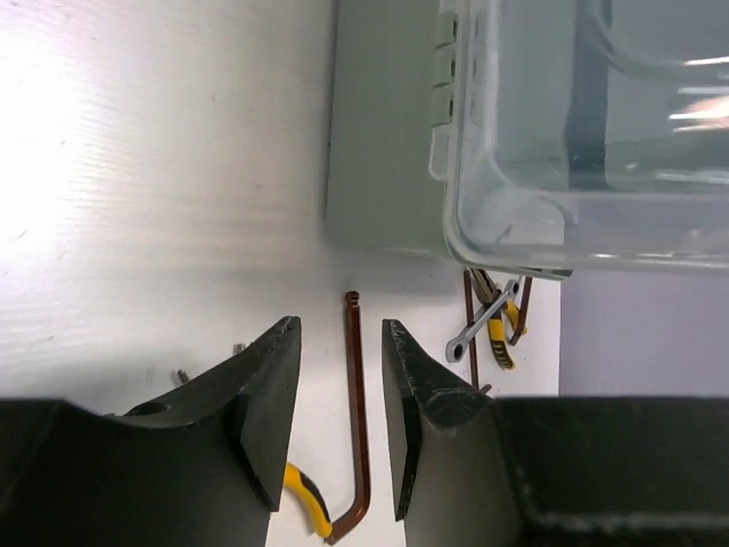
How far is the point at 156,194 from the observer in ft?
0.727

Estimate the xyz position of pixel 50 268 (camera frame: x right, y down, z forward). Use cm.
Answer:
(-13.0, -0.4, 18.8)

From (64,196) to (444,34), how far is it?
196 mm

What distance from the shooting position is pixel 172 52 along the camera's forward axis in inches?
8.87

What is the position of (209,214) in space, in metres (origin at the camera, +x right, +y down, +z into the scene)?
(-0.080, -0.034, 0.243)

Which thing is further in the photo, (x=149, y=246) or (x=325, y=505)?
(x=325, y=505)

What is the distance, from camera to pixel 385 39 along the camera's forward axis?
27.0cm

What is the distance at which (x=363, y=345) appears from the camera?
1.131ft

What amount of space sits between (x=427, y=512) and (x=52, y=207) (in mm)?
195

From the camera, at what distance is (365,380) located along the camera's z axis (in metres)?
0.347

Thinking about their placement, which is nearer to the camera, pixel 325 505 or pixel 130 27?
pixel 130 27

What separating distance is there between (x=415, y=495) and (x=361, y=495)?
302mm

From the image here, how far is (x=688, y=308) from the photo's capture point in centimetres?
64.7

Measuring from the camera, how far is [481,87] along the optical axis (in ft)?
0.682

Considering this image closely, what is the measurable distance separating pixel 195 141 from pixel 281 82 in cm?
7.6

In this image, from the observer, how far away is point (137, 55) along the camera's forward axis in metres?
0.212

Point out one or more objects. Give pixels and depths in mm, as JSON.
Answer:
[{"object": "brown hex key", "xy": [359, 422], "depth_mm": 335}, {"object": "box", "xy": [382, 148], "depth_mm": 265}]

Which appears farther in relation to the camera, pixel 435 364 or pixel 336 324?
pixel 336 324
